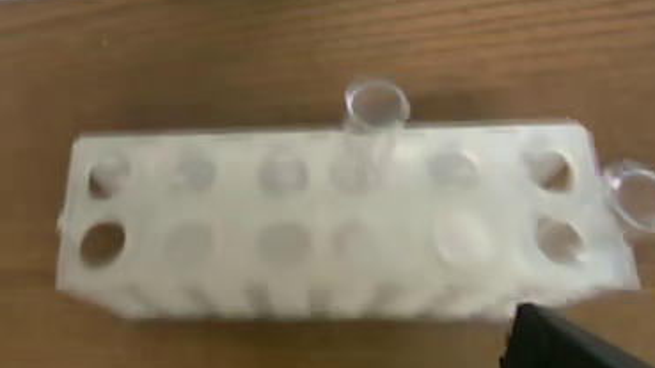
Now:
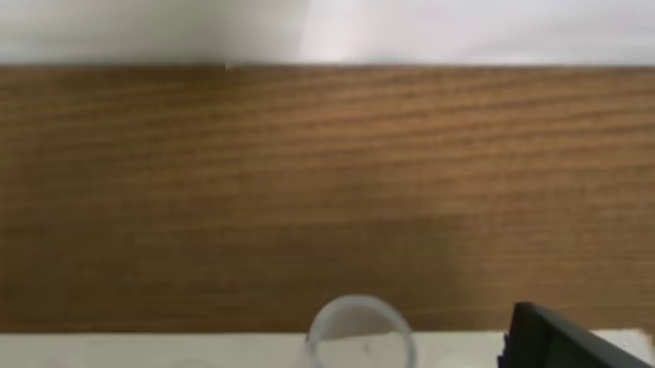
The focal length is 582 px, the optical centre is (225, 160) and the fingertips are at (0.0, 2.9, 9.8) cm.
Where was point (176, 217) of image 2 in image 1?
[266, 97]
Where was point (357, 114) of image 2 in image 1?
[408, 12]
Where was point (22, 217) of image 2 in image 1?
[147, 100]
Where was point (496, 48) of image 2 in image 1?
out of view
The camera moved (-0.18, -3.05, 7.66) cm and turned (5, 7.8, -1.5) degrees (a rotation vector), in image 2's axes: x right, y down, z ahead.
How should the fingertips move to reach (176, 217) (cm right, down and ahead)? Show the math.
Same point in image 1: (266, 97)
Lens distortion: small
Without the rotation = (266, 97) rotated by (-5, -7.8, 1.5) degrees = (188, 148)
Parallax in y = 148 - 217 = -69 px
Pixels from centre = 148 - 160 = -12 px
Depth = (focal length · move down - pixels from centre · move ahead) / parallax = (582 · (-3.05) - (-12) · 7.66) / (-69) = (-1775.1 - (-91.92)) / (-69) = -1683.18 / (-69) = 24.4 cm
Right of the camera = (x - centre x) · depth / focal length = (176 - 225) · 24.4 / 582 = -2.1 cm
Down from the camera = (y - centre y) · depth / focal length = (217 - 160) · 24.4 / 582 = 2.4 cm
Offset = (right, down, depth) - fingertips = (-2.1, 2.4, 24.4) - (0.0, 2.9, 9.8) = (-2.1, -0.5, 14.6) cm
Is that point where the fingertips would close? no
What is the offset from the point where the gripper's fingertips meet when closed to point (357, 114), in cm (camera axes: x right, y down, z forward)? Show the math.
Same point in image 1: (408, 12)
Lens distortion: small
Without the rotation = (408, 12) rotated by (-5, -7.8, 1.5) degrees = (325, 73)
Parallax in y = 73 - 114 = -41 px
Pixels from centre = 73 - 160 = -87 px
Depth = (focal length · move down - pixels from centre · move ahead) / parallax = (582 · (-3.05) - (-87) · 7.66) / (-41) = (-1775.1 - (-666.42)) / (-41) = -1108.68 / (-41) = 27.0 cm
Right of the camera = (x - centre x) · depth / focal length = (357 - 225) · 27.0 / 582 = 6.1 cm
Down from the camera = (y - centre y) · depth / focal length = (114 - 160) · 27.0 / 582 = -2.1 cm
Offset = (right, down, depth) - fingertips = (6.1, -2.1, 27.0) - (0.0, 2.9, 9.8) = (6.1, -5.0, 17.2) cm
Is that point where the fingertips would close? no
